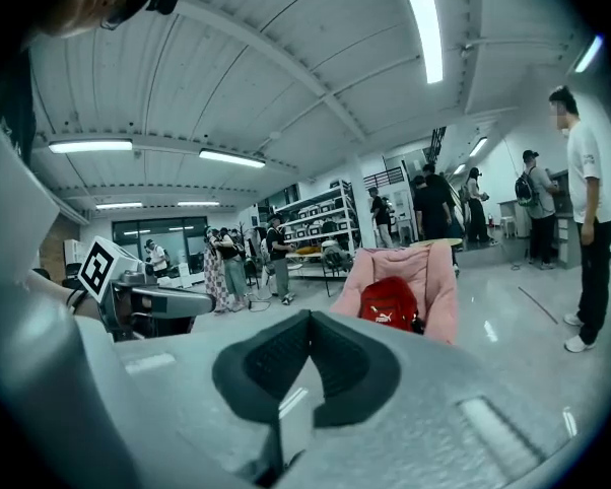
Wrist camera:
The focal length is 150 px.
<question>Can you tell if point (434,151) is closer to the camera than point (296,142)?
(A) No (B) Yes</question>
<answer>(A)</answer>
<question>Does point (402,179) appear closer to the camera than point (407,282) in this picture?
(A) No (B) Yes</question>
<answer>(A)</answer>
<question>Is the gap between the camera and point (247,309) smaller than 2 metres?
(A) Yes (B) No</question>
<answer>(B)</answer>
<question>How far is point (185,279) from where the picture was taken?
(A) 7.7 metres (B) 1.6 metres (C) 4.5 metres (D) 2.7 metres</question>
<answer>(C)</answer>
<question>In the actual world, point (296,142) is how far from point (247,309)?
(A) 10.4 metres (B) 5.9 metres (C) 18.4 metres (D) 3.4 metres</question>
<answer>(D)</answer>
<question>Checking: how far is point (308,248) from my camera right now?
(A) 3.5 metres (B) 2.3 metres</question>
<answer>(A)</answer>
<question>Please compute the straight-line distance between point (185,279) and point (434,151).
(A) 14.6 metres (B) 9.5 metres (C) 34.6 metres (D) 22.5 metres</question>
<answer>(B)</answer>
